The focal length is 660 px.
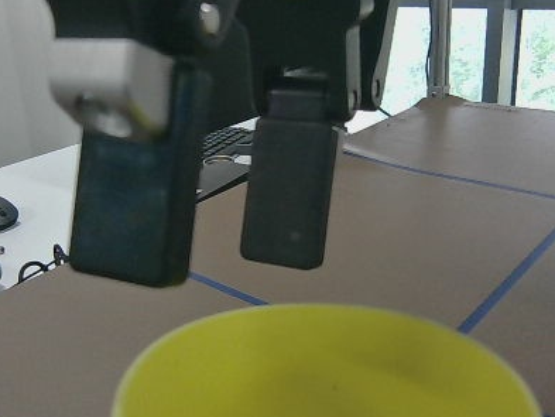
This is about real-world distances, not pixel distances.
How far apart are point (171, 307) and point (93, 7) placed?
1.753ft

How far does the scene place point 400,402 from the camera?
5.40 inches

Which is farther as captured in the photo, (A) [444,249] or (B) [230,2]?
(A) [444,249]

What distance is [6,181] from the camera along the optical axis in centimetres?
125.9

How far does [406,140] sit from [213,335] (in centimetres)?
94.1

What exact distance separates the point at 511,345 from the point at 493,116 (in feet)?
2.238

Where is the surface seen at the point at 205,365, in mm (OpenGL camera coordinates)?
(-15, -32, -135)

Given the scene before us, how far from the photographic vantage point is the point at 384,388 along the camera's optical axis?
0.139 m

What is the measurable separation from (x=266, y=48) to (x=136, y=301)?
48.9 centimetres

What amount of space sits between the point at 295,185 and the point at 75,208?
0.072 m

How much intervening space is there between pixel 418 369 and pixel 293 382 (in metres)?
0.027

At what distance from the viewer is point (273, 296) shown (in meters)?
0.628

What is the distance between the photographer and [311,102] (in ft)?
0.592

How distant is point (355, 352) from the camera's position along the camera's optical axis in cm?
14.1

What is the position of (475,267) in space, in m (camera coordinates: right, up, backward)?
(0.198, -0.059, -0.664)

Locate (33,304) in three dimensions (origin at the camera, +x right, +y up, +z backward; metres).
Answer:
(-0.237, -0.093, -0.633)

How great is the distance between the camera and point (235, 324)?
14.0cm

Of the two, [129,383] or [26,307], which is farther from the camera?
[26,307]

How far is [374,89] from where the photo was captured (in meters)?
0.199

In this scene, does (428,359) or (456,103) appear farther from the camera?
(456,103)

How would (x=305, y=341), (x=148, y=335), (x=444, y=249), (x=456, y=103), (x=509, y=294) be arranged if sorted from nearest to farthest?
(x=305, y=341), (x=148, y=335), (x=509, y=294), (x=444, y=249), (x=456, y=103)

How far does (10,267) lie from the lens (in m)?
0.928

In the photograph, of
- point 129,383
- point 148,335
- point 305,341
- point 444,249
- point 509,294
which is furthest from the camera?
point 444,249
